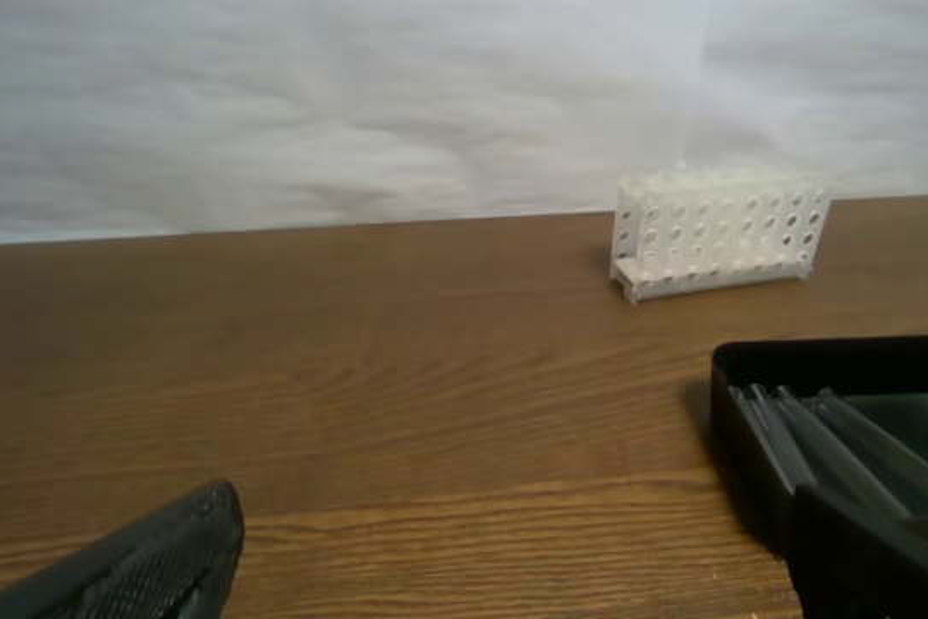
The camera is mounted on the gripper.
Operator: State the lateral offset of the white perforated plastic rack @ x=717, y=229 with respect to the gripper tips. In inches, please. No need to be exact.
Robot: 6 in right
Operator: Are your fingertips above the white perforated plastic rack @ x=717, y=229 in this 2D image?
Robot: no
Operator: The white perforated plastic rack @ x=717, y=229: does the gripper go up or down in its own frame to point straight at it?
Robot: down
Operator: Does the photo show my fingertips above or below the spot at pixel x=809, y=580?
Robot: above
